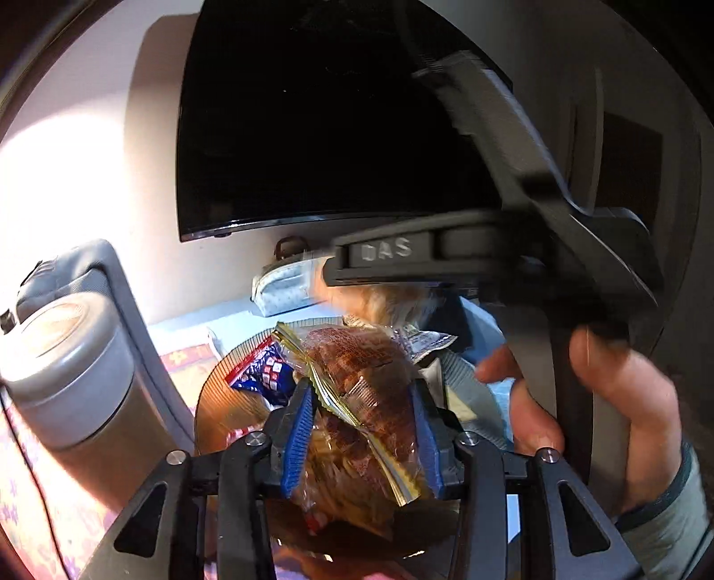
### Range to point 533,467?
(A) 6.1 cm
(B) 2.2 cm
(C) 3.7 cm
A

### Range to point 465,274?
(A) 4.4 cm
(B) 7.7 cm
B

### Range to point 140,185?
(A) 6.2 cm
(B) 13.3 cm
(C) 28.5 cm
C

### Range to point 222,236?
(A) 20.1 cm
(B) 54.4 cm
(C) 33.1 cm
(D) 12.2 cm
C

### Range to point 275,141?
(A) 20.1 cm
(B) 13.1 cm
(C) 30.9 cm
C

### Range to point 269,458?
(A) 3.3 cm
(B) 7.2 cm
B

